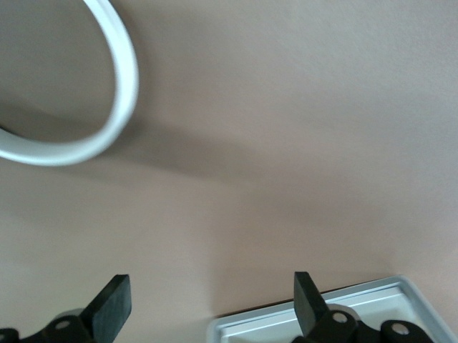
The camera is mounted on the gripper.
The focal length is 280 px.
You point straight at the white plastic curved strip after moving 0.164 m to the left and 0.075 m up.
The remaining forward travel before the fingers are even with the white plastic curved strip is 0.080 m.
